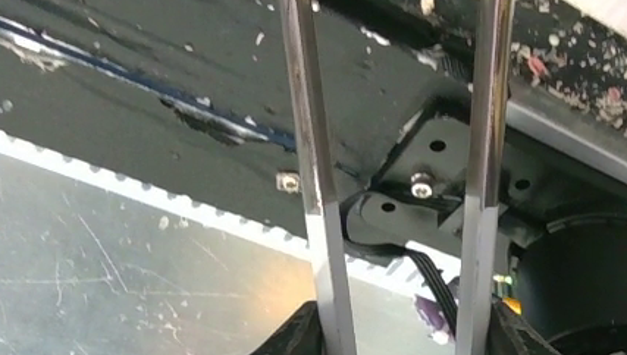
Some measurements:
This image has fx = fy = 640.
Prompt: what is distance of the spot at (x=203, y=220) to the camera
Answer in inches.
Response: 11.9 in

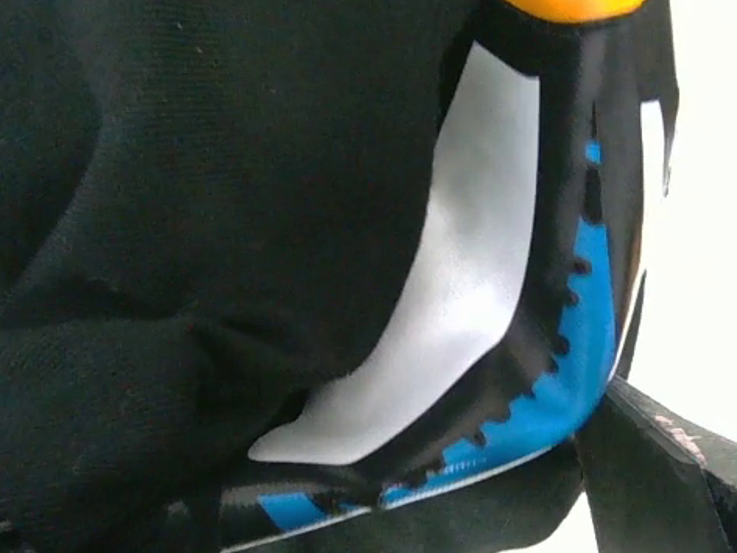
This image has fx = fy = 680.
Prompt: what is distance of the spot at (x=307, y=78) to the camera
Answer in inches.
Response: 3.2 in

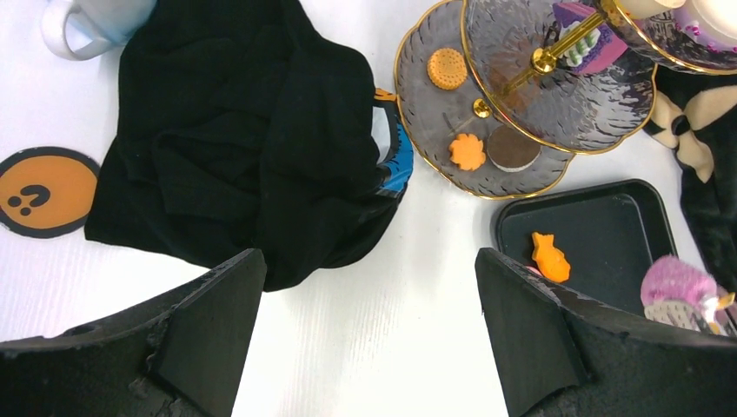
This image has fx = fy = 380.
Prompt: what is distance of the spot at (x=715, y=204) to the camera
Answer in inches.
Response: 18.9 in

